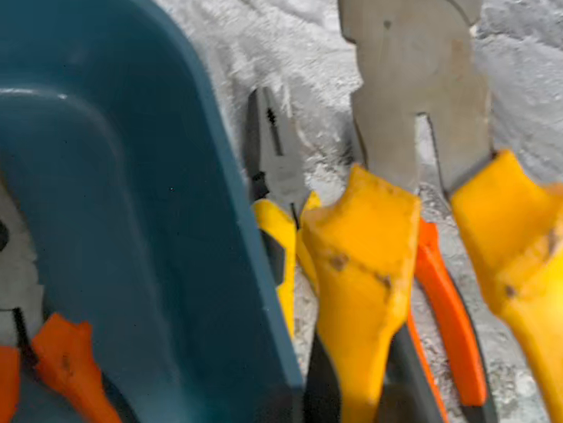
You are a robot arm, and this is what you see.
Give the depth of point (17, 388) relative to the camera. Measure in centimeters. 18
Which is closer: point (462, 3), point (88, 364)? point (462, 3)
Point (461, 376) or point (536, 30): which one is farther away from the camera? point (536, 30)
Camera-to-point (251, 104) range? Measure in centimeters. 25
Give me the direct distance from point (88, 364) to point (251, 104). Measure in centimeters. 12
